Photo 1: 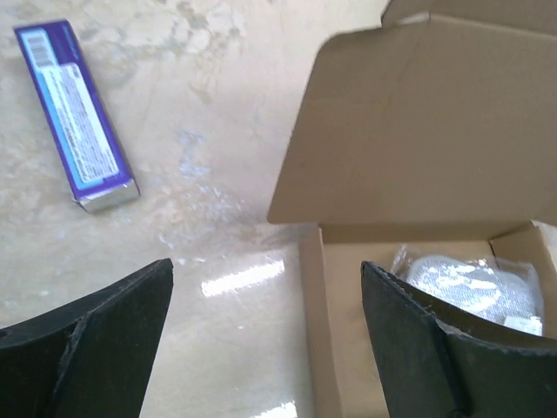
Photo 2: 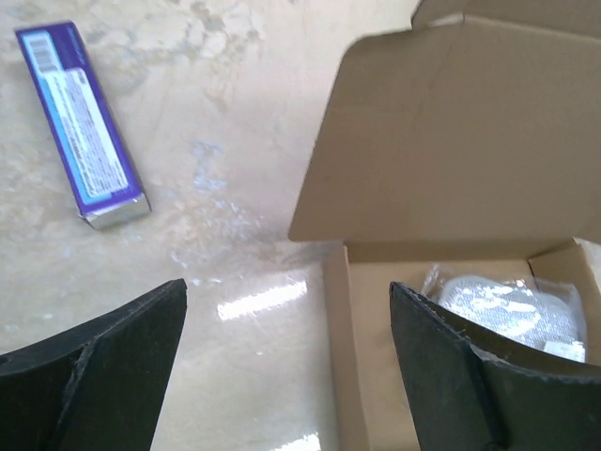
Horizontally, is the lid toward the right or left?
right

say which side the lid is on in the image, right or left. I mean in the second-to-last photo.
right

